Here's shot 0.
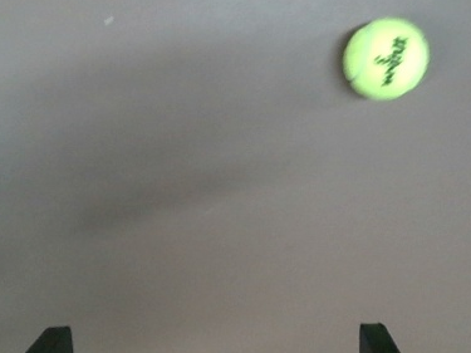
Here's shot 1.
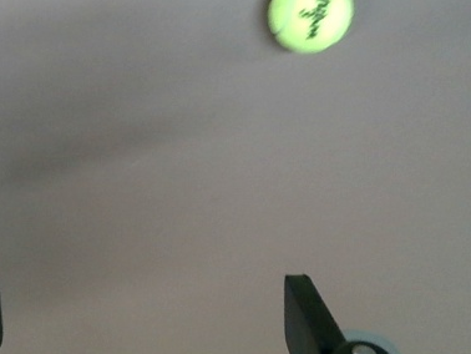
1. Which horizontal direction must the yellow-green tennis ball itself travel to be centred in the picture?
left
